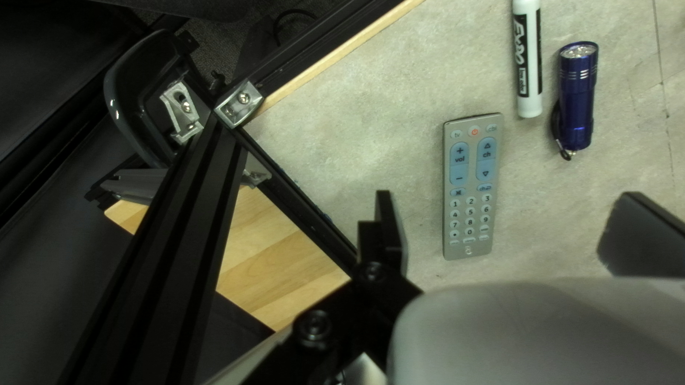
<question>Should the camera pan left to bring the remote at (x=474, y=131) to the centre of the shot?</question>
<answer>No</answer>
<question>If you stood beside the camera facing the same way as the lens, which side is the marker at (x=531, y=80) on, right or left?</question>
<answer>Right</answer>
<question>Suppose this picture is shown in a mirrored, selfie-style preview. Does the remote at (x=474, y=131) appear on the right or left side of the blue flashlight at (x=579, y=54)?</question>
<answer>Right</answer>
